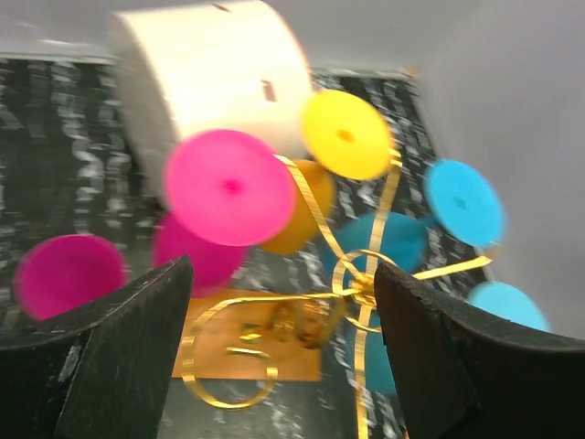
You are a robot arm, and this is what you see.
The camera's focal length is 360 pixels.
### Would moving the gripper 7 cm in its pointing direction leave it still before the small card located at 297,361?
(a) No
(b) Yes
b

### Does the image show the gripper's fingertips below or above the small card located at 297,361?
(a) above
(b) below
a

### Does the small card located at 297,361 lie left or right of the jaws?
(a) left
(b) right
b

